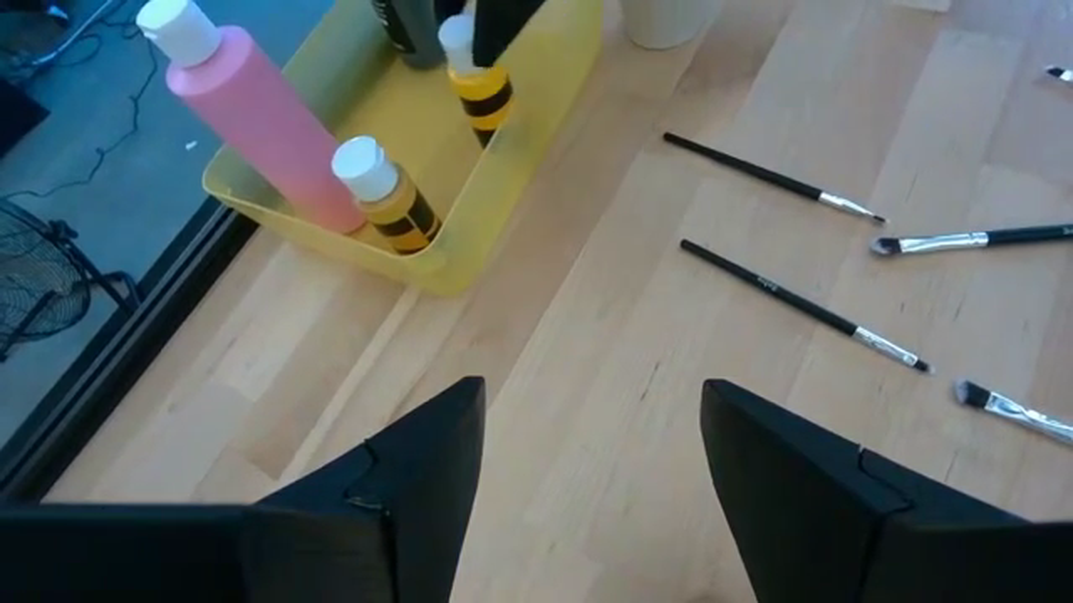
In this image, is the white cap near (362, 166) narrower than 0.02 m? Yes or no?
No.
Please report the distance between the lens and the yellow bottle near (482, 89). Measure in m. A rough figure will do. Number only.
0.32
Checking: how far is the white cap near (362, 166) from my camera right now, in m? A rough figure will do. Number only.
0.27
